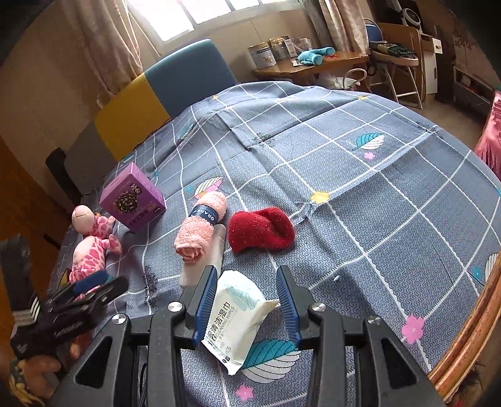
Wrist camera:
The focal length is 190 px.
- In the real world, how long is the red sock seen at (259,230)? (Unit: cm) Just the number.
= 8.3
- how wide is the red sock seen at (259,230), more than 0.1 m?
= No.
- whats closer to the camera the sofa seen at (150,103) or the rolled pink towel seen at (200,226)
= rolled pink towel
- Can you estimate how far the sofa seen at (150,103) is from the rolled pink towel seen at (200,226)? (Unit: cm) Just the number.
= 85.0
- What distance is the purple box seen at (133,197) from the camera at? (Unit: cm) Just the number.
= 33.6
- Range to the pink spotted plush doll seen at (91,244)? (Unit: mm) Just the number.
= 340
